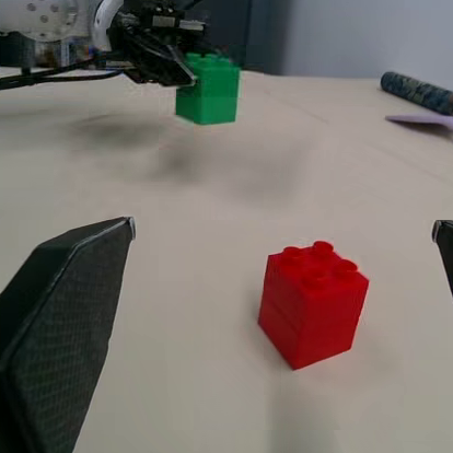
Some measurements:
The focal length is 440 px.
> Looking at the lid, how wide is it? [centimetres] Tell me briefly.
No lid in view, so I can't say.
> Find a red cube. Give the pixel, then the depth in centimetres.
(313, 302), 16.3 cm
